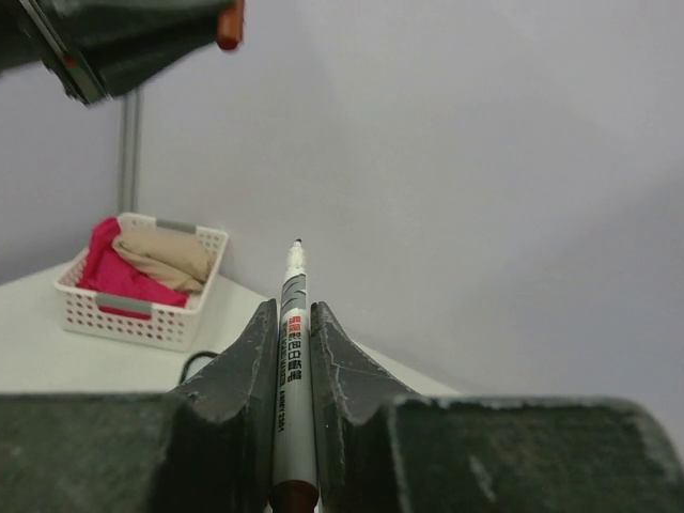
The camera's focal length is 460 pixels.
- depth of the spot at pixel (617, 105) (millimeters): 597
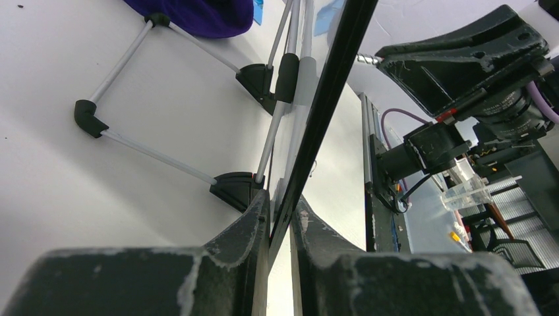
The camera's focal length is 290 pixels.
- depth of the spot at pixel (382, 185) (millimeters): 515
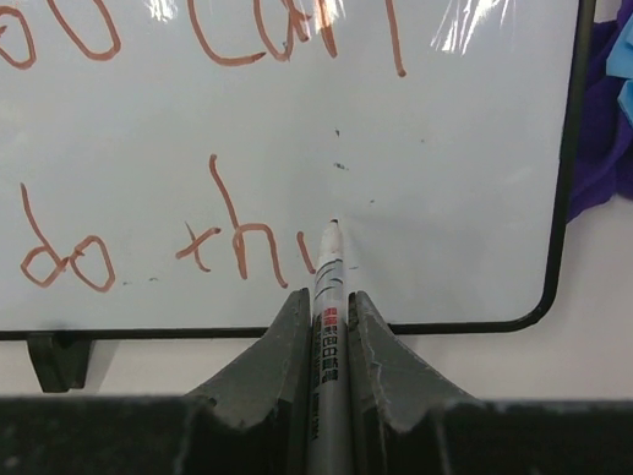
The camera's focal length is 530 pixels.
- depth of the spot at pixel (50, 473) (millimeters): 32
